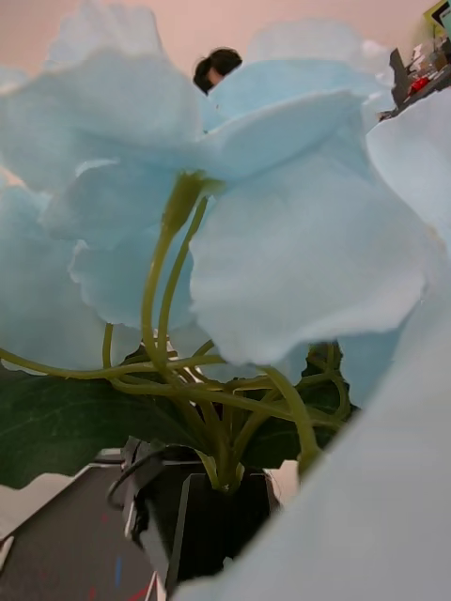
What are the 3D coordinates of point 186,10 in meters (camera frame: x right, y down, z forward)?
(-0.192, -1.640, 2.054)

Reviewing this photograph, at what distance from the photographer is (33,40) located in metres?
1.932

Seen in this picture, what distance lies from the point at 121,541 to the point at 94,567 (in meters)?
0.178

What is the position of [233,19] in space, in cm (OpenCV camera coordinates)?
(7.5, -165.0, 212.9)

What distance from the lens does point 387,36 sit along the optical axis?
2318 mm

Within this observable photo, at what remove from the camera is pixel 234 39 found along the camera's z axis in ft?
7.030

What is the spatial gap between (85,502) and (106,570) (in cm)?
68.5

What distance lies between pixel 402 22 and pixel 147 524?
3.042 metres

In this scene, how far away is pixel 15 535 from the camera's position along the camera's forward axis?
2635 millimetres

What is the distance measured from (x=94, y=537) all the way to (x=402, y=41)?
11.447 ft

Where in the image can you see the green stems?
(221, 441)

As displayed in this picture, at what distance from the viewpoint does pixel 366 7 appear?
7.539ft

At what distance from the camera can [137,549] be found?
1711 millimetres

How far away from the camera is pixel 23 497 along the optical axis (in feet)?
8.490

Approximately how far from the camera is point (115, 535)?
189.5 centimetres
